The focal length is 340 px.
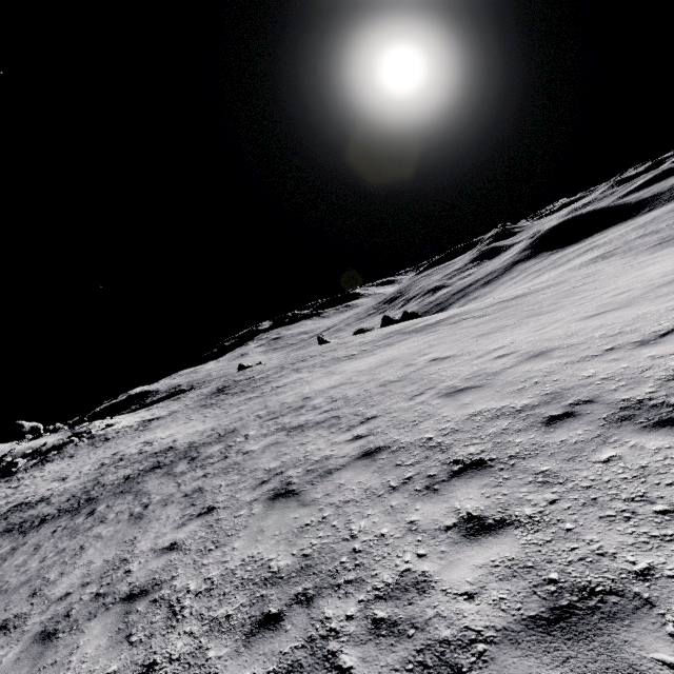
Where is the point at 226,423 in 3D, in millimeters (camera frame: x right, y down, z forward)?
(-5955, 4701, 18234)

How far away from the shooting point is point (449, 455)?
15.6 feet

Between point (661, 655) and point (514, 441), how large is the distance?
2682mm

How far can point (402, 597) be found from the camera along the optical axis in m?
2.91

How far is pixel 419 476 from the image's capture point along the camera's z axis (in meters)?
4.61

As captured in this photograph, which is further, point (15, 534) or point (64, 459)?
point (64, 459)

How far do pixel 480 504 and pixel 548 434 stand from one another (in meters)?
1.36

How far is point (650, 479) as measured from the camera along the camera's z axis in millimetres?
2793

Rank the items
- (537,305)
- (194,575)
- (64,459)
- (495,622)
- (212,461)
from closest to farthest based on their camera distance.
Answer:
(495,622) < (194,575) < (212,461) < (537,305) < (64,459)

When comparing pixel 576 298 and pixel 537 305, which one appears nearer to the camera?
pixel 576 298

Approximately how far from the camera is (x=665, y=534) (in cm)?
230

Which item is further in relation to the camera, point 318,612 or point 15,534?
point 15,534

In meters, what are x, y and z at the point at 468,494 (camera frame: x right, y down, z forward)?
(1.47, 1.77, 3.78)

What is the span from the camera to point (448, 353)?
459 inches

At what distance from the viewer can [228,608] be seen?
3904 millimetres

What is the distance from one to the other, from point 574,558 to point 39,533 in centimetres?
1732

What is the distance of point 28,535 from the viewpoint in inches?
512

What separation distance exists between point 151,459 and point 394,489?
17.3 m

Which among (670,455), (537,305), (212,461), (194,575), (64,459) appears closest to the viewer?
(670,455)

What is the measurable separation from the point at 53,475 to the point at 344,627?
35161 mm

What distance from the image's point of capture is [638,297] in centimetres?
802

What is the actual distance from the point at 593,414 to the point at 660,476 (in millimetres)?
1386

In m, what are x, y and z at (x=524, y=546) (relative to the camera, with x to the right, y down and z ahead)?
(1.56, 1.73, 2.79)
